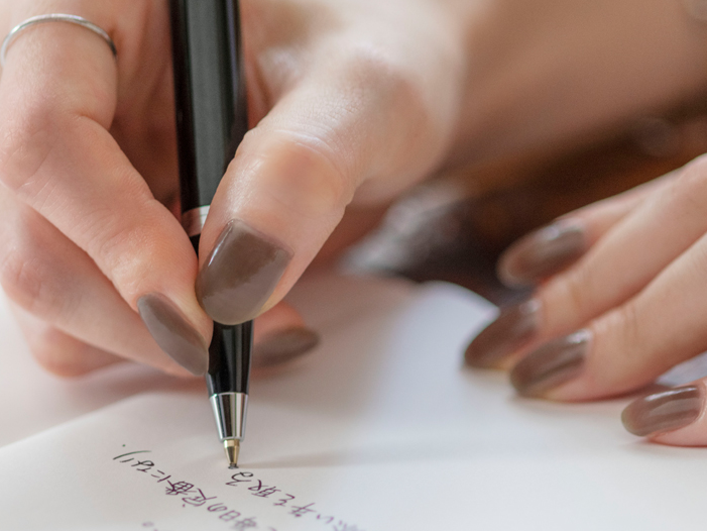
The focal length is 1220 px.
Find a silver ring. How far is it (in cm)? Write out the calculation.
Location: (52, 20)
Endpoints: (7, 33), (104, 29)
Span in the image = √((104 - 7)² + (33 - 29)²) = 97 px
Physical span ≈ 1.7 cm
Depth = focal length · physical span / span in the image = 1220 · 1.7 / 97 = 21.4 cm
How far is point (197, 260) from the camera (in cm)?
20.2
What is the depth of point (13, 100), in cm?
21.0
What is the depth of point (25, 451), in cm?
20.5
